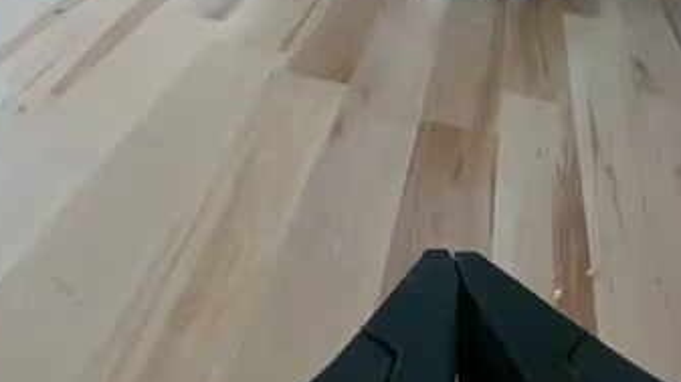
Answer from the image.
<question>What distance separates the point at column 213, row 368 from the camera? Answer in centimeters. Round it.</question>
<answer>24</answer>
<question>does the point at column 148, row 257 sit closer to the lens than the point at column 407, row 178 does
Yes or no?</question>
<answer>Yes.</answer>
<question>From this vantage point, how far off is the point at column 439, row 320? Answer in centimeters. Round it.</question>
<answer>8</answer>
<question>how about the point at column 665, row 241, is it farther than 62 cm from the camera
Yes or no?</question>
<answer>No.</answer>
